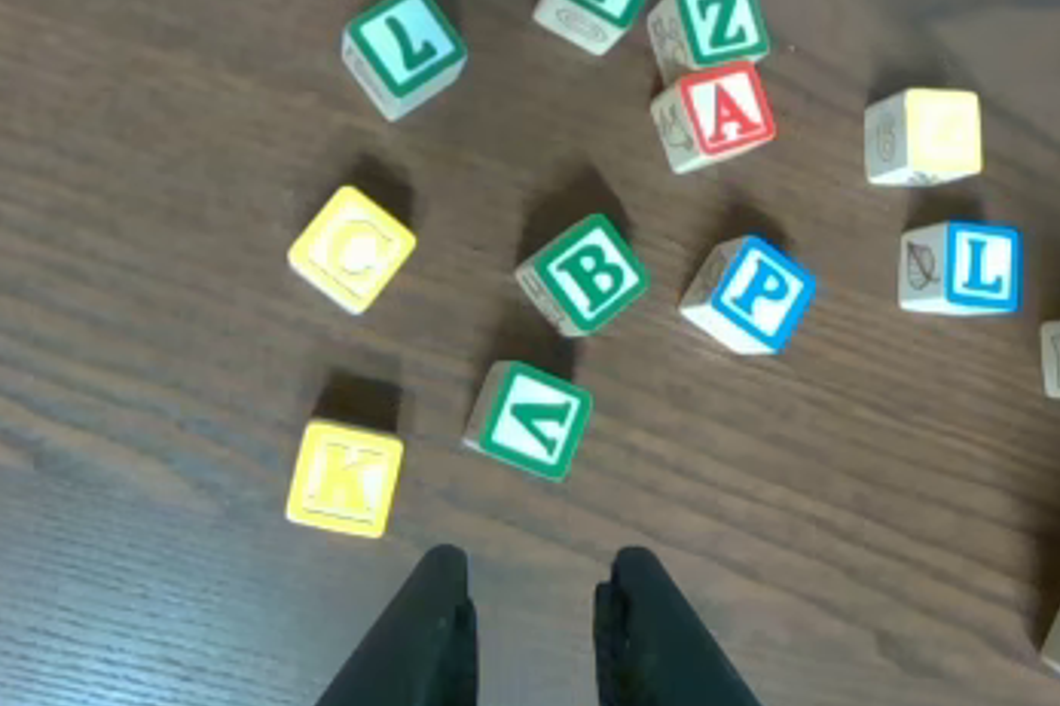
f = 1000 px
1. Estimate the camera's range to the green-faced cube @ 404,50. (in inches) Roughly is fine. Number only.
13
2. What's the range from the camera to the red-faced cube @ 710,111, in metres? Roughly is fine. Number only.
0.34
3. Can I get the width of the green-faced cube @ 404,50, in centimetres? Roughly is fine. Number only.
3
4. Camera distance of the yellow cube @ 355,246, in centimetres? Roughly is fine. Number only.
31
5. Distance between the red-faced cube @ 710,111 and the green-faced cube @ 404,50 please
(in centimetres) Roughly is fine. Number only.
11
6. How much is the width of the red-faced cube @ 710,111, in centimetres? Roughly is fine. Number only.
4
